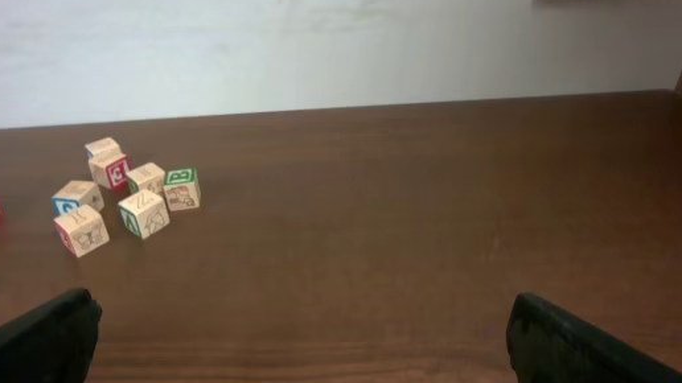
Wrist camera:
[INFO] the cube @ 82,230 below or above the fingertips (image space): Above.
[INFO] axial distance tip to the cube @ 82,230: 235 millimeters.
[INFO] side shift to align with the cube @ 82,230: Left by 189 millimeters.
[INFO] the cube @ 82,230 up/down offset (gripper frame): Down by 140 millimeters.
